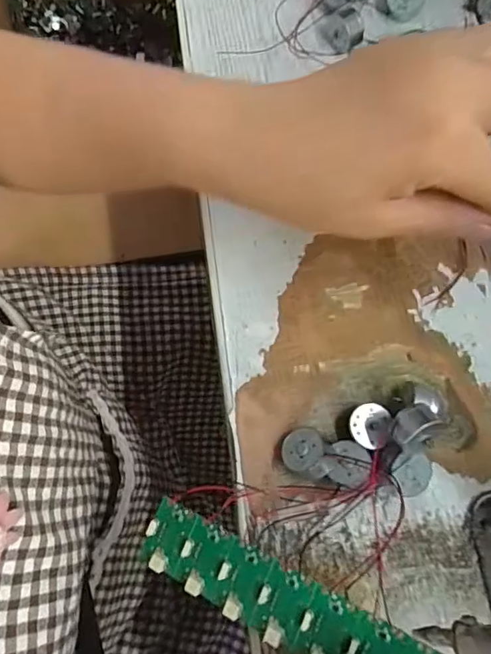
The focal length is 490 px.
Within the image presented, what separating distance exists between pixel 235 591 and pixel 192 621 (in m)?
0.28

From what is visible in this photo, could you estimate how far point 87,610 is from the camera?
34.3cm

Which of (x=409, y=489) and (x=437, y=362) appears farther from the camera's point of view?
(x=437, y=362)

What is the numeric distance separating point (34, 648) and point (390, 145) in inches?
9.69

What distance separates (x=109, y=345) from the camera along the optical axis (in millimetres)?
461

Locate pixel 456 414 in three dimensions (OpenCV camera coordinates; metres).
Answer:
(0.114, 0.047, 0.283)

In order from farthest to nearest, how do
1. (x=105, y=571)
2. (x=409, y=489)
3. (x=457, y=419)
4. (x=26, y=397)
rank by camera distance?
(x=105, y=571), (x=457, y=419), (x=409, y=489), (x=26, y=397)

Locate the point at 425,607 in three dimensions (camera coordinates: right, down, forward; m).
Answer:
(0.088, 0.137, 0.259)

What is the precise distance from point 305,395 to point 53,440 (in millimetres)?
134

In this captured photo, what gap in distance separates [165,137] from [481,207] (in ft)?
0.43

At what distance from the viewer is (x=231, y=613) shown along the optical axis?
0.22 meters

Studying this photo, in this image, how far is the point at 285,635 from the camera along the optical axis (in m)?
0.22

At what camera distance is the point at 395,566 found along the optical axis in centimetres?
26.2

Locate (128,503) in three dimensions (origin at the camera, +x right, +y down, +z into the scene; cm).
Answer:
(-8.7, 12.9, 36.3)

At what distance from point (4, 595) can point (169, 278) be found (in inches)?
12.58

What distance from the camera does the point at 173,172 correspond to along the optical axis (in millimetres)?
211

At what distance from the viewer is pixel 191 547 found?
23.3 cm

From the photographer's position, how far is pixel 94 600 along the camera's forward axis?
0.35m

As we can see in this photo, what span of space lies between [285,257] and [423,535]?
16.5 cm

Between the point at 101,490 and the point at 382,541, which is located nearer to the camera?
the point at 382,541

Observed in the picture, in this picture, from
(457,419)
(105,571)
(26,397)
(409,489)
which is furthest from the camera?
(105,571)

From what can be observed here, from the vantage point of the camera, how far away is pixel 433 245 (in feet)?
0.98

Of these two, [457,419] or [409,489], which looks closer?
[409,489]
